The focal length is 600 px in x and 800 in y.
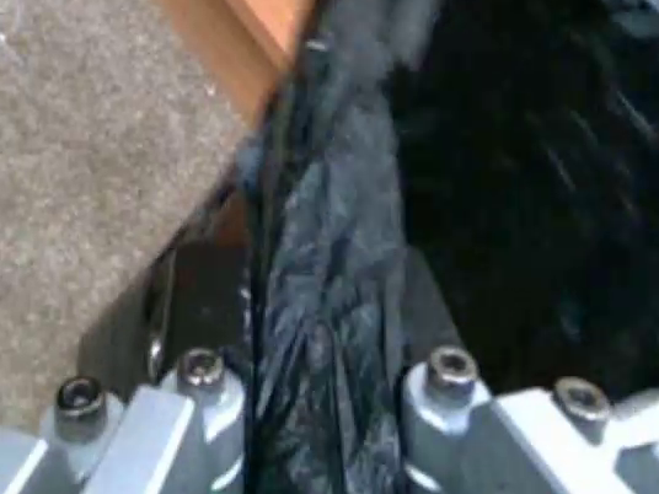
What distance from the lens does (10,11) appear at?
0.383 metres

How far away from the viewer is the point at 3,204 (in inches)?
13.21

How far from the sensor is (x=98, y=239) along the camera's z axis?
37.1 centimetres

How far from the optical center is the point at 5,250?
0.328 metres

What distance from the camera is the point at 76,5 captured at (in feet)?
1.383

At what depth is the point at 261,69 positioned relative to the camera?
1.547ft

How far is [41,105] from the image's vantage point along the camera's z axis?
37.5cm

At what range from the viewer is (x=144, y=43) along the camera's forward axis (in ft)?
1.484

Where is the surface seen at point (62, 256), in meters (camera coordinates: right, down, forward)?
(-0.164, 0.004, 0.350)

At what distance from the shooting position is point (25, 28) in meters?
0.386
